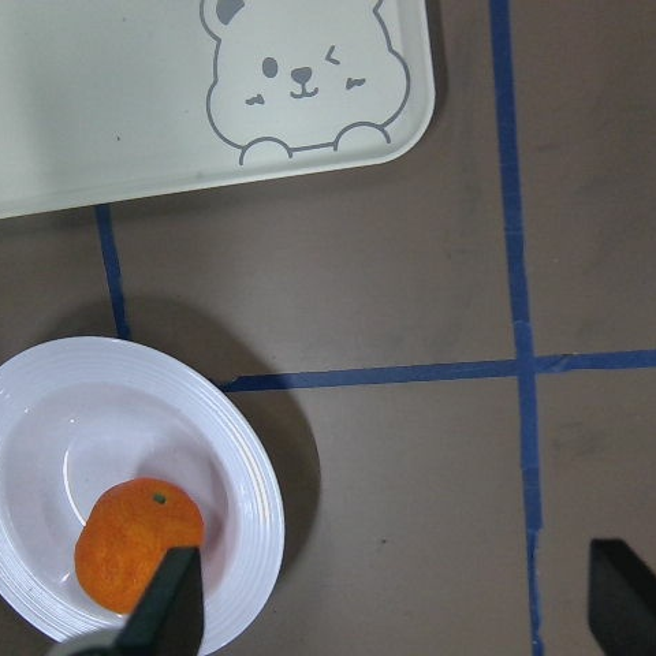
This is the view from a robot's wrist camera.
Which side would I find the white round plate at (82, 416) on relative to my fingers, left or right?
left
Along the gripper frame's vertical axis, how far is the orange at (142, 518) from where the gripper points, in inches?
down: 2.8
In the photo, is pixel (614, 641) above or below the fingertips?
Below
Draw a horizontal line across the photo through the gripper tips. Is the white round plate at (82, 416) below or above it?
Above
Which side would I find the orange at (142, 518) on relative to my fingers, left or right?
left
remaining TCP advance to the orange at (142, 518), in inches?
8.0
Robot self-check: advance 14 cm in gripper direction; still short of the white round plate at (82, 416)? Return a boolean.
True
